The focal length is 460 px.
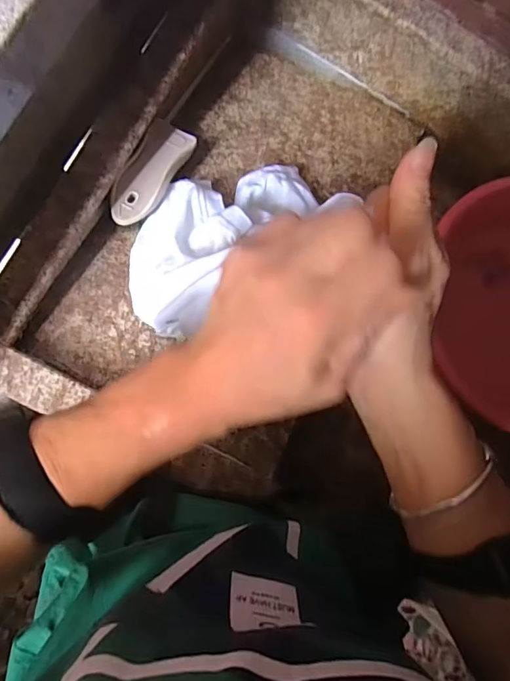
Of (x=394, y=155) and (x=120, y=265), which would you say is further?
(x=394, y=155)

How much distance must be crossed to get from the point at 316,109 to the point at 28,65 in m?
0.416

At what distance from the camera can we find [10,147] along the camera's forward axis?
455mm

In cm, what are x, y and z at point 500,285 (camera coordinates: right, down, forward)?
(35.9, -8.1, 67.8)

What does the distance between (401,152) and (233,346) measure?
567 mm

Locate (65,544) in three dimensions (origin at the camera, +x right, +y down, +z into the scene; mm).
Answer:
(-161, 173, 393)

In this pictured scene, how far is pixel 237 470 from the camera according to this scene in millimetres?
460

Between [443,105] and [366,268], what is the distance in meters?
0.574

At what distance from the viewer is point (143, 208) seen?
495mm

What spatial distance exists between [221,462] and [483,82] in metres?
0.538

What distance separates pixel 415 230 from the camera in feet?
0.706

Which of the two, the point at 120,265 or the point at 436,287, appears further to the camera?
the point at 120,265

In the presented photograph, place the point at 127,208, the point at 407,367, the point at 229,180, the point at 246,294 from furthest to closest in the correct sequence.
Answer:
1. the point at 229,180
2. the point at 127,208
3. the point at 407,367
4. the point at 246,294

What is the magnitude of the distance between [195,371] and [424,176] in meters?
0.141

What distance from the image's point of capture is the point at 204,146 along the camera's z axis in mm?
575

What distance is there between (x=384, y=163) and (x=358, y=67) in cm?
13.9

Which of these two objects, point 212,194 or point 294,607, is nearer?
point 294,607

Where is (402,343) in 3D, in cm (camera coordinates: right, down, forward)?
(6.8, 0.1, 21.5)

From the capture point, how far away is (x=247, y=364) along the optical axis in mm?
198

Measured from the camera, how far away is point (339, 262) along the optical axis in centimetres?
18.1

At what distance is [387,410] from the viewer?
0.231m

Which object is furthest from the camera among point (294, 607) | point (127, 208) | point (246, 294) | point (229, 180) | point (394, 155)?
point (394, 155)

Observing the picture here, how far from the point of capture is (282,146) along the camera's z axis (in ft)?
1.987
